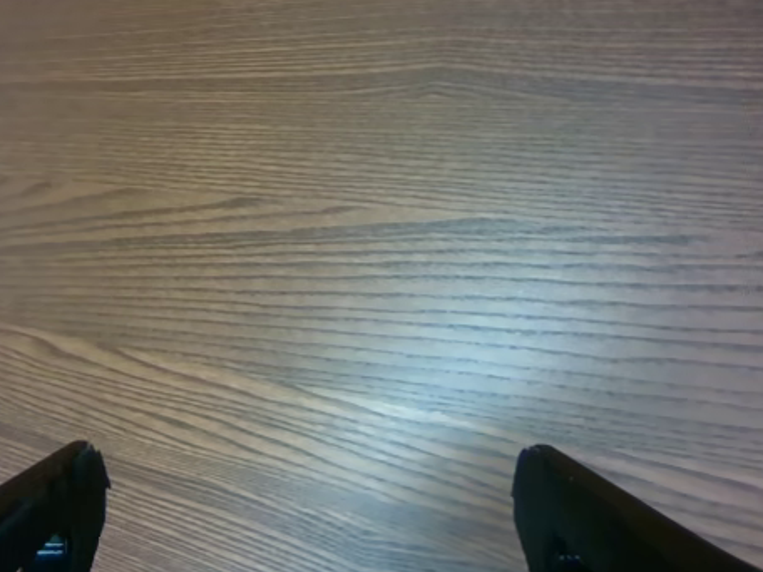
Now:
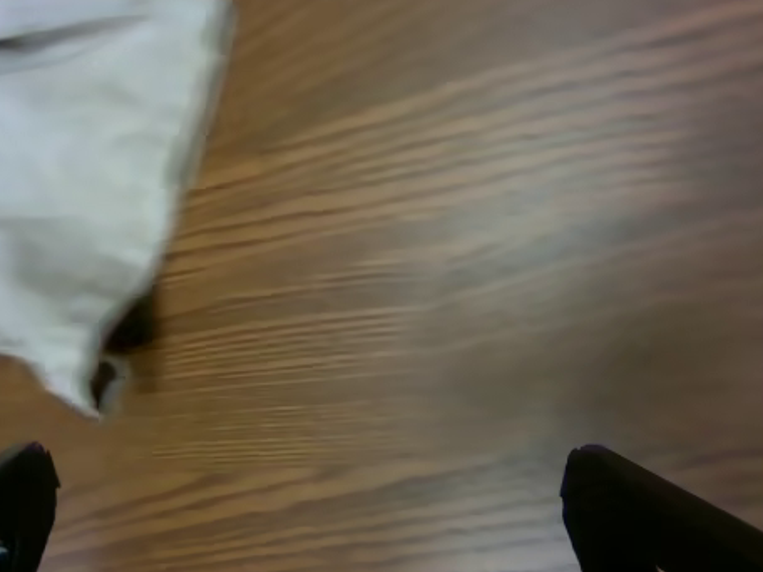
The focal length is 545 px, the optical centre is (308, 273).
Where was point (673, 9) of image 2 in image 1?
[606, 450]
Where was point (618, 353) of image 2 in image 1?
out of view
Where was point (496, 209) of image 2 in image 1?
[441, 524]
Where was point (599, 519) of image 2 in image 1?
on the gripper
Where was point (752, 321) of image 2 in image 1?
out of view
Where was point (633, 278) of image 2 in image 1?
out of view
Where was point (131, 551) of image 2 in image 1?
out of view
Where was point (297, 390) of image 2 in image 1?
out of view
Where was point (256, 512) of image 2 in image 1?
out of view
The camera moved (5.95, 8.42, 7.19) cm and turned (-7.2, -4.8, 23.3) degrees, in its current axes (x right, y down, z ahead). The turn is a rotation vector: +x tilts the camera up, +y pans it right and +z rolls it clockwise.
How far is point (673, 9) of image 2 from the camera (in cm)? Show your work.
Match in image 1: (606, 450)
Lens distortion: small
With the camera's turn undone = (606, 450) rotated by (7.2, 4.8, -23.3) degrees = (696, 242)
Shift in y = 242 - 9 = 233 px
Pixels from centre = 242 - 273 = -31 px
Depth = (focal length * move down - pixels from centre * move ahead) / shift = (545 * 8.42 - (-31) * 7.19) / 233 = (4588.9 - (-222.89)) / 233 = 4811.79 / 233 = 20.7 cm
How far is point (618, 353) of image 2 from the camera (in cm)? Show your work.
Match in image 1: out of view, so can't triangulate
Depth by eye ~ 21.5 cm
